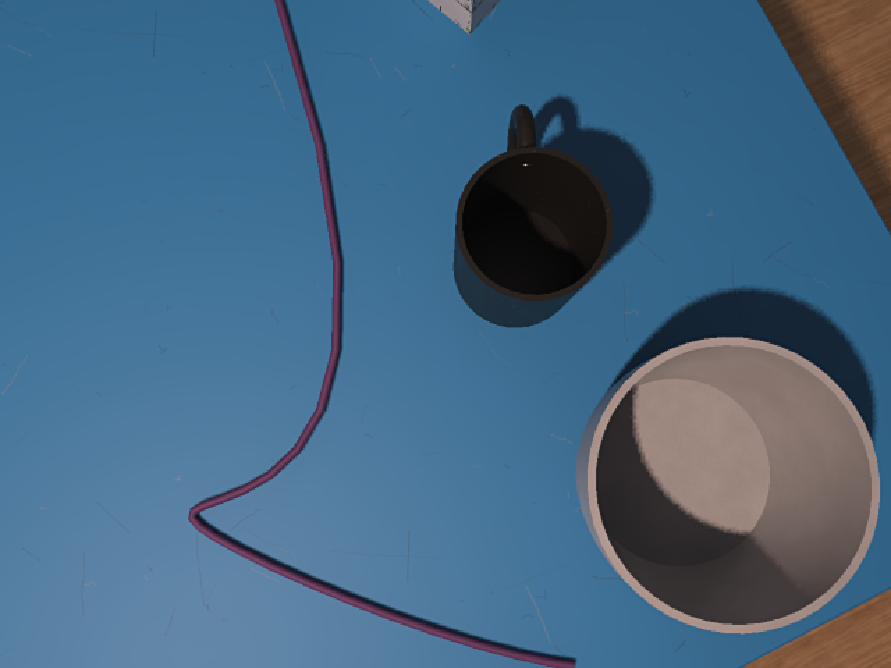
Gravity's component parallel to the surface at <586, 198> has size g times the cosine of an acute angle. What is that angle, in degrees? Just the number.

0

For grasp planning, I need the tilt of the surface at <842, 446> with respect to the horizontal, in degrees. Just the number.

88

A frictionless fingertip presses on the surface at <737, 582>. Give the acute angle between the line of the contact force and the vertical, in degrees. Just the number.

82

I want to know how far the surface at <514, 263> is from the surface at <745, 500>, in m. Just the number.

0.191

